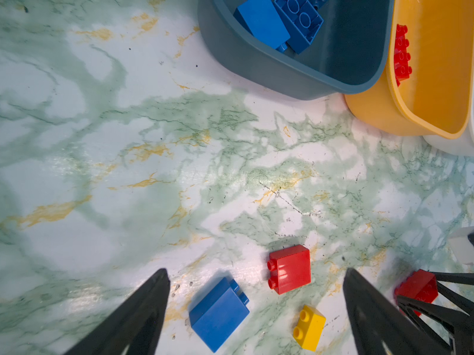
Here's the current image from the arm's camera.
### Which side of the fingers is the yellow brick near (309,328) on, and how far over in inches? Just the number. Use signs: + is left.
-2.2

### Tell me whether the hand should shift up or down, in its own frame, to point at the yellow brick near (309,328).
down

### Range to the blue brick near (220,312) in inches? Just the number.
6.4

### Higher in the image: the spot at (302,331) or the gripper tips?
the gripper tips

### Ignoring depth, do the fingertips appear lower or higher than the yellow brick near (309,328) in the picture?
higher

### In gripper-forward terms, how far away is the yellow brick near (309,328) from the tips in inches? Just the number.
1.9

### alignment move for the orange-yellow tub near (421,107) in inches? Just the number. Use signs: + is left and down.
-9.5, -1.1

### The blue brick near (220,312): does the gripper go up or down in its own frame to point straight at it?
down

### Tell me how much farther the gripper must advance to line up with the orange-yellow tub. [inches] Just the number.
8.8

